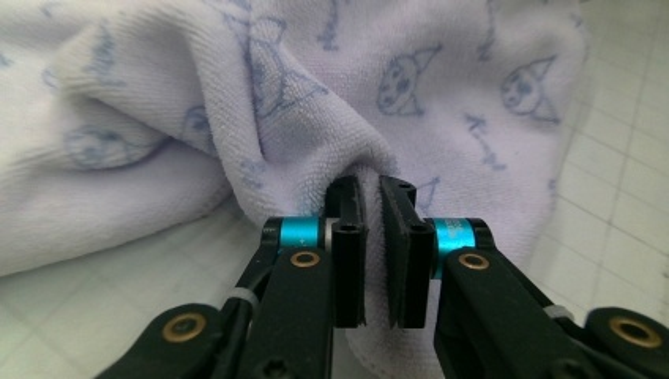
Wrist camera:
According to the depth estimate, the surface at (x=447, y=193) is 11.8 cm from the camera.
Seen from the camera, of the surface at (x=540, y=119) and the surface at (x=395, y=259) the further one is the surface at (x=540, y=119).
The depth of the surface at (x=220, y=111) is 9.1 cm.
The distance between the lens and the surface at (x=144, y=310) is 10.4 cm.
